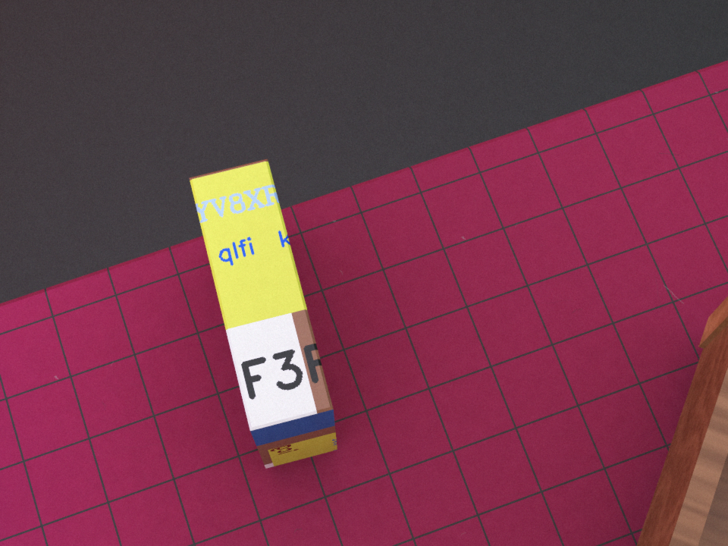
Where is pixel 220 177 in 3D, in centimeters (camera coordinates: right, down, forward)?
(-4.7, -3.2, 42.4)

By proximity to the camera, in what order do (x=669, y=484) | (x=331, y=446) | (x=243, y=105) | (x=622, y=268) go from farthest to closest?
(x=243, y=105) → (x=622, y=268) → (x=331, y=446) → (x=669, y=484)

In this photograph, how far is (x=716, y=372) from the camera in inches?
16.50

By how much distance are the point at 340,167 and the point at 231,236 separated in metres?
1.104

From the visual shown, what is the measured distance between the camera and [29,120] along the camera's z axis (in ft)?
5.031

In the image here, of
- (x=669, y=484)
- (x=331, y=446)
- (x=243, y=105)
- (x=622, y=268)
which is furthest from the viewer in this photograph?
(x=243, y=105)

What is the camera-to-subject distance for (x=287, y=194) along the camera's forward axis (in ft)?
4.936

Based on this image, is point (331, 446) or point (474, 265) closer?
point (331, 446)

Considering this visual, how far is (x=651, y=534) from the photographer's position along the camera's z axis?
1.384ft

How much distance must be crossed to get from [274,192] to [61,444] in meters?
0.127

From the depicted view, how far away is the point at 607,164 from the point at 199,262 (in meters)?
0.163

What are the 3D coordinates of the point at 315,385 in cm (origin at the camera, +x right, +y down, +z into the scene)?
(-1.5, 3.5, 40.2)

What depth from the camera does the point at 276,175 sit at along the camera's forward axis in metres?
1.512

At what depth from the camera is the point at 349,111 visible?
60.56 inches

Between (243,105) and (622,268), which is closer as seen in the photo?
(622,268)

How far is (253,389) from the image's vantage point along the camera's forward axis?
401mm

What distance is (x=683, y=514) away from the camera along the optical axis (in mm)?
388

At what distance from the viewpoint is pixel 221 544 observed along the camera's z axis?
455 millimetres

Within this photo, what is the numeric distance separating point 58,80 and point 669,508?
1.271 m

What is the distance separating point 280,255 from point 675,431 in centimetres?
15.6

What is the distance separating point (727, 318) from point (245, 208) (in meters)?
0.164

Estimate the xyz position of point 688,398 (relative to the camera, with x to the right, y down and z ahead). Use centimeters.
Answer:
(11.5, 4.4, 45.3)
